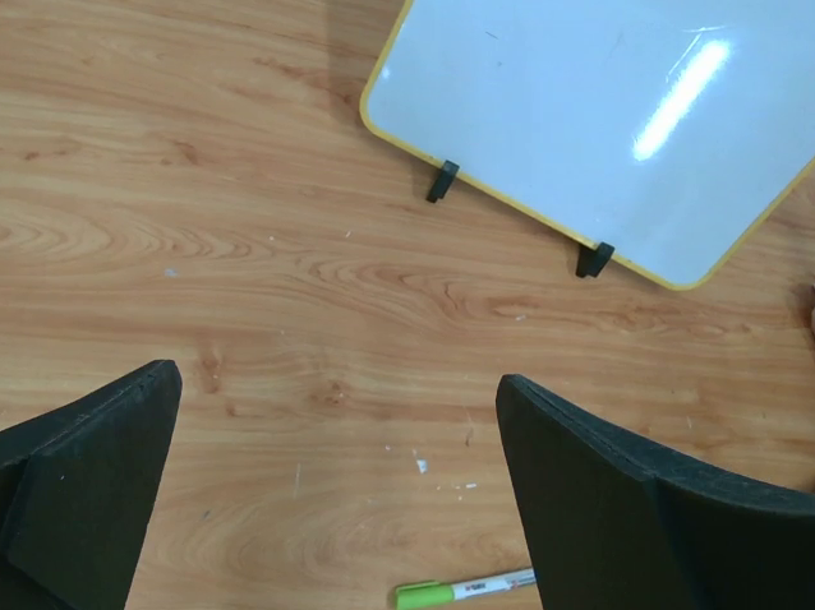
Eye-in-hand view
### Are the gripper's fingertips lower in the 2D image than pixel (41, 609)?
no

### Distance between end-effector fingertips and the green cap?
28.0 cm

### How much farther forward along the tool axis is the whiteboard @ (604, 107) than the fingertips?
32.5 cm

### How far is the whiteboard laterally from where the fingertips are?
20.6 cm right

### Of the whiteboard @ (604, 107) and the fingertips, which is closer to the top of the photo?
the whiteboard @ (604, 107)

